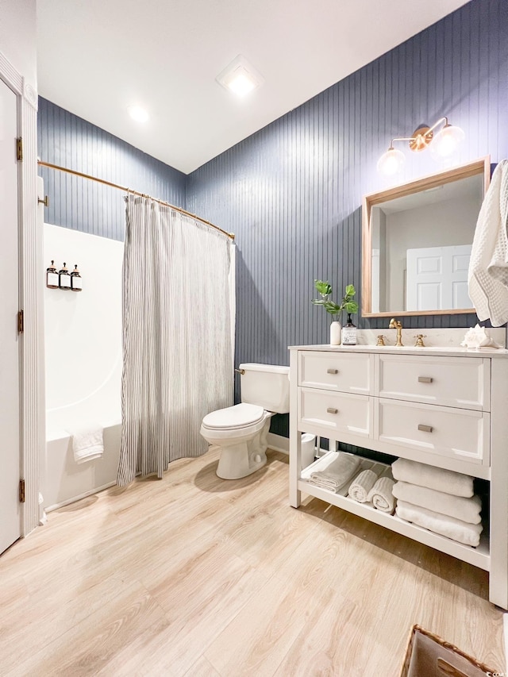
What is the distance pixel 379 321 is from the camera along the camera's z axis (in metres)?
1.80

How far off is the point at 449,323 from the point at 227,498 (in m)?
1.64

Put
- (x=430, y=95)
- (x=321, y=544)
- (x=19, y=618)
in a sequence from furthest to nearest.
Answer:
(x=430, y=95) > (x=321, y=544) > (x=19, y=618)

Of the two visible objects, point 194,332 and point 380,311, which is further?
point 194,332

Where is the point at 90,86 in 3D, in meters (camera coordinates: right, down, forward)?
(-1.18, -1.82, 2.03)

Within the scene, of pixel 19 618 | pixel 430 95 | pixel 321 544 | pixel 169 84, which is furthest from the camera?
pixel 169 84

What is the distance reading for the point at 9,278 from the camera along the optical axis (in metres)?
1.28

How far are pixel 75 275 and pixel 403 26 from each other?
2.76 meters

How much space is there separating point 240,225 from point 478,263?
192 cm

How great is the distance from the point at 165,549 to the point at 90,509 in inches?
23.2

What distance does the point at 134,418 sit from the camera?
184cm

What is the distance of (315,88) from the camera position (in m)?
2.05

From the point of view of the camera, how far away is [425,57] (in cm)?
164

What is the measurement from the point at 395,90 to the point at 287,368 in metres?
1.92

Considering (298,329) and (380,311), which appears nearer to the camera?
(380,311)

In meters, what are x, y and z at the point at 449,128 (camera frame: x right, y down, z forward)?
(1.04, -1.11, 1.49)

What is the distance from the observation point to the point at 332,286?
2.04 m

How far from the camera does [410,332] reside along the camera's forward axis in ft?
5.45

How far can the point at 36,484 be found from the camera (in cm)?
140

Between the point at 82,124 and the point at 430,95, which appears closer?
the point at 430,95

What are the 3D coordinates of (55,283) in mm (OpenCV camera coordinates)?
(-1567, -432, 2217)

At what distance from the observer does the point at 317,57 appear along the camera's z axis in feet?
6.00

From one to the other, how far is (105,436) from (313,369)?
4.52 ft
